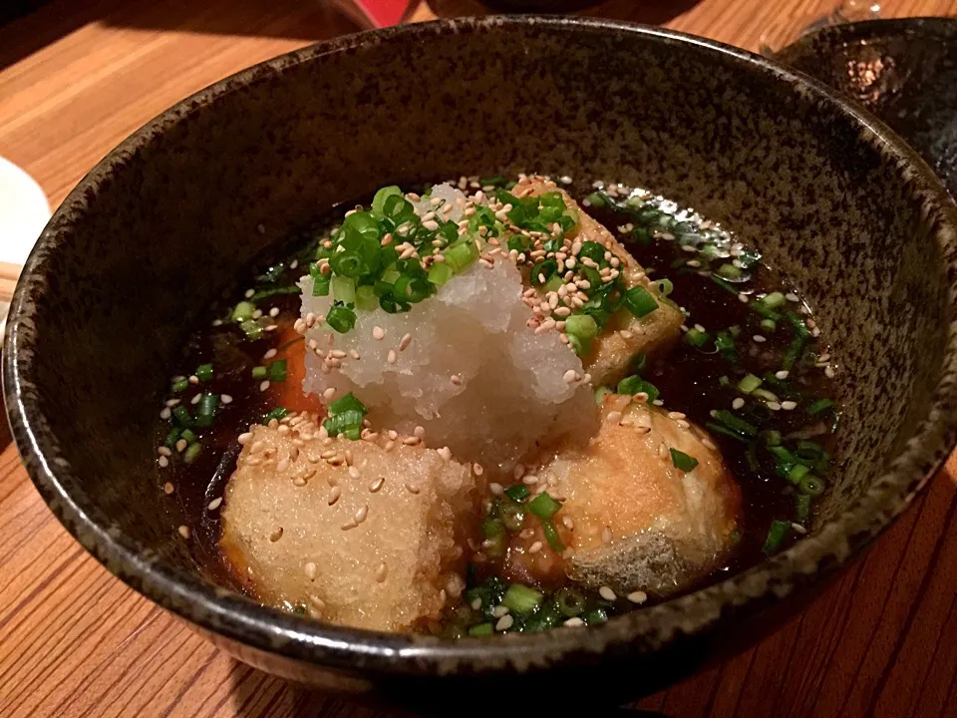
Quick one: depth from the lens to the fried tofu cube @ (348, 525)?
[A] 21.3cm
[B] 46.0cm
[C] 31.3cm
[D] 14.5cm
A

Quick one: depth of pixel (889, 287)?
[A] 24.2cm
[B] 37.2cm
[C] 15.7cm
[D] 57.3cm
A

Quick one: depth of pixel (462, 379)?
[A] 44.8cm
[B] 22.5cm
B

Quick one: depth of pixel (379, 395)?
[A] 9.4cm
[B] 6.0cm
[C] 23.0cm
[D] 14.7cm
C

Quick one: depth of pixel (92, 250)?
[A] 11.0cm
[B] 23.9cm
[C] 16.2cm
B

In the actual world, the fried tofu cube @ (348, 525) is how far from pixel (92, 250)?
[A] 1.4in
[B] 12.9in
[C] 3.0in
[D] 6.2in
C

